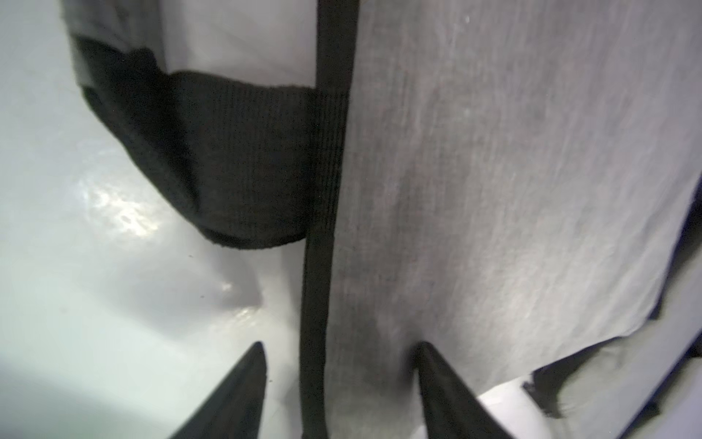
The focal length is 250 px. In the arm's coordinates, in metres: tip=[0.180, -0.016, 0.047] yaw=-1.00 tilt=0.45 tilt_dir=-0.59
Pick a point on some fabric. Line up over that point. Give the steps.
Fabric: at (523, 157)
Where the gripper would land: (320, 304)
Offset right in the picture ~ 0.070 m
Offset up in the picture ~ 0.068 m
Picture right, in the arm's axes = (cos(yaw), sin(yaw)) = (cos(-1.00), sin(-1.00)) = (0.540, -0.841)
Picture up, in the arm's axes = (-sin(yaw), cos(yaw)) = (0.841, 0.540)
Move = offset right * picture right + offset up * picture up = 0.070 * (0.540, -0.841) + 0.068 * (0.841, 0.540) = (0.095, -0.022) m
Goal = tip + move = (0.180, -0.016) + (0.095, -0.022) = (0.275, -0.038) m
Distance to move = sqrt(0.095**2 + (-0.022)**2) = 0.098 m
Lined up to begin with (within 0.02 m)? 0.098 >= 0.02, so no
